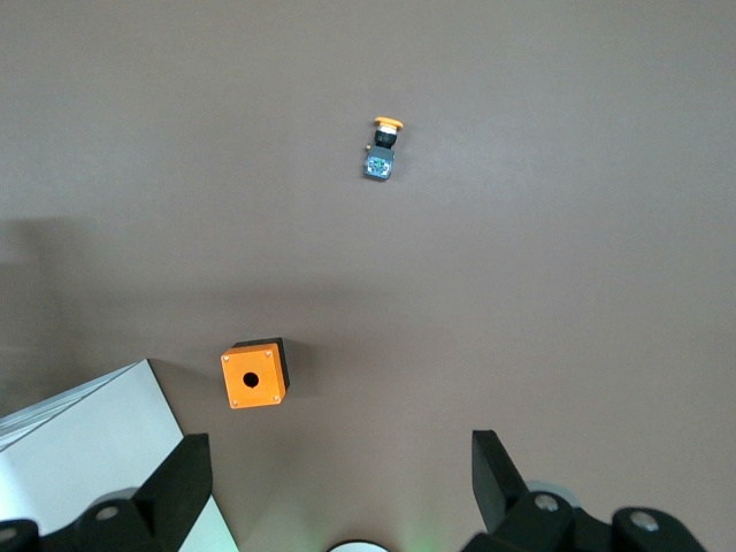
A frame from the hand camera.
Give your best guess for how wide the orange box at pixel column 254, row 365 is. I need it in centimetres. 8.4 centimetres
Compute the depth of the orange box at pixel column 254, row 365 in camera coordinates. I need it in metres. 0.600 metres
